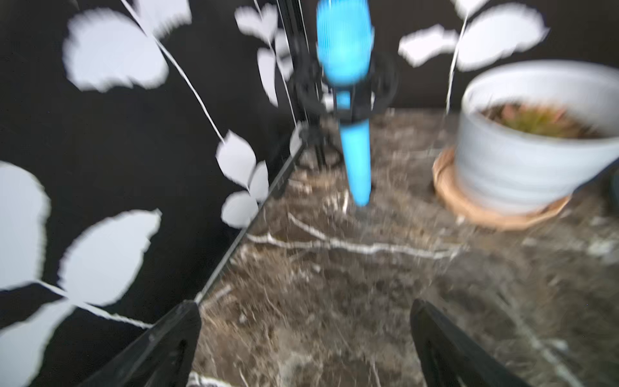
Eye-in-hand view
the point at (265, 135) vs the point at (365, 109) nearer camera = the point at (365, 109)
closer one (the point at (296, 291), the point at (196, 106)) = the point at (296, 291)
the point at (449, 216) vs the point at (88, 76) nearer = the point at (88, 76)
distance from camera to the point at (494, 84) = 26.3 cm
